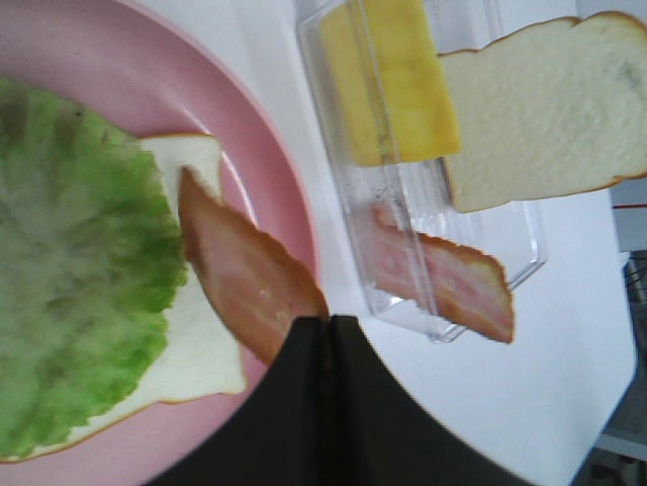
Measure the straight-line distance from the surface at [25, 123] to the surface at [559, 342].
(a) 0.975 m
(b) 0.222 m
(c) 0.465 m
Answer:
c
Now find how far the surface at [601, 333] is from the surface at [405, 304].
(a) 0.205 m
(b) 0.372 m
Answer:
b
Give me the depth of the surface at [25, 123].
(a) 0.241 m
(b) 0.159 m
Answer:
b
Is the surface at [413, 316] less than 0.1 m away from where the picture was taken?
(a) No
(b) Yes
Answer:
a
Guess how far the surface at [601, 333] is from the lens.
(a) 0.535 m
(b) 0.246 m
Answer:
a
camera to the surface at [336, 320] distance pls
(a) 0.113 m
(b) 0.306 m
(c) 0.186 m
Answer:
a
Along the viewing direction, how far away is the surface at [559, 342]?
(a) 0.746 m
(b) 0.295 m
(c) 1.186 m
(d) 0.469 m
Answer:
d
